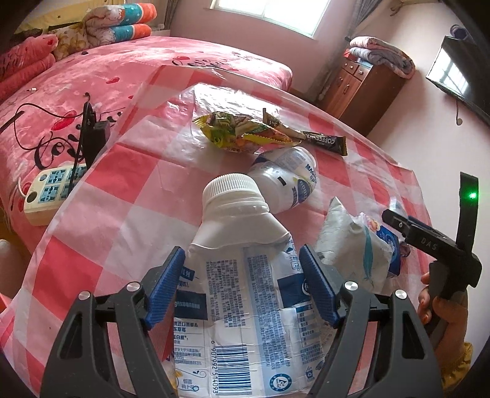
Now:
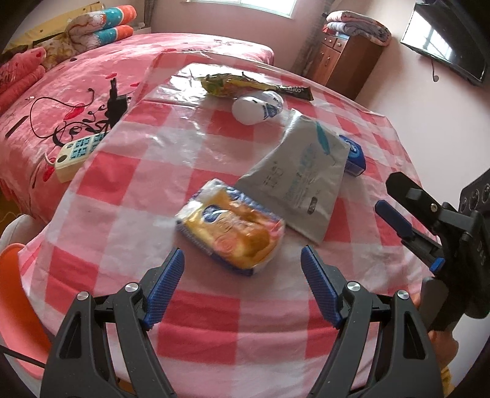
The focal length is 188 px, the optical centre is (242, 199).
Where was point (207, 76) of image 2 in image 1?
[213, 115]
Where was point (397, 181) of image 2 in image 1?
moved
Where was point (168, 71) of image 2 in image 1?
[166, 91]
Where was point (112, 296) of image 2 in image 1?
on the gripper
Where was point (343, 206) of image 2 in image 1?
hidden
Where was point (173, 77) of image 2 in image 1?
[169, 104]
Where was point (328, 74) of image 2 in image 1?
[346, 103]
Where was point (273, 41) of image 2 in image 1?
[292, 60]
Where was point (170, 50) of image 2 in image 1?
[181, 58]
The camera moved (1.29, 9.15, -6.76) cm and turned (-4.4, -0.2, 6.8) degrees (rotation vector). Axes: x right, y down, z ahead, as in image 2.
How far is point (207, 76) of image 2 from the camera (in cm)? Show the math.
Match in image 1: (213, 115)
Lens distortion: too large to triangulate
Depth ≈ 22.4 cm
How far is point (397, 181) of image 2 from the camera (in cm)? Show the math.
Match in image 1: it moved, so can't triangulate
Depth ≈ 9.3 cm
